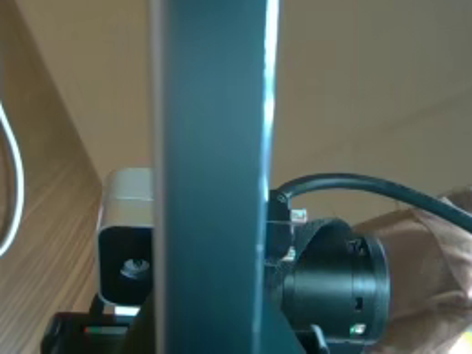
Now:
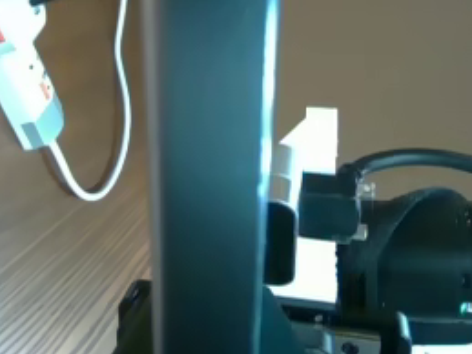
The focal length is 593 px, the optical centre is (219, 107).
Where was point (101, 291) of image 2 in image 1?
[17, 349]
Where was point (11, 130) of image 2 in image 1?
out of view
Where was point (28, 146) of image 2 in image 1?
out of view
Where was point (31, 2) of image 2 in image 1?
out of view
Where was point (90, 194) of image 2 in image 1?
out of view
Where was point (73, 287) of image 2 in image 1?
out of view
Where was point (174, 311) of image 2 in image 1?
on the gripper
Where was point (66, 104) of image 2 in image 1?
out of view
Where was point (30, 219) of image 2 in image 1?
out of view
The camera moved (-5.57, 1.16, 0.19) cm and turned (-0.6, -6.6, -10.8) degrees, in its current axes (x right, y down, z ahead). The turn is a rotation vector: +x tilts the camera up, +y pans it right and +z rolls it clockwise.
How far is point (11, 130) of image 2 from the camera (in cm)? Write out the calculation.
Match in image 1: out of view, so can't triangulate
Estimated depth ≈ 54.2 cm
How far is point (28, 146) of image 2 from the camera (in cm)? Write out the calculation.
Match in image 1: out of view, so can't triangulate
Estimated depth ≈ 55.5 cm
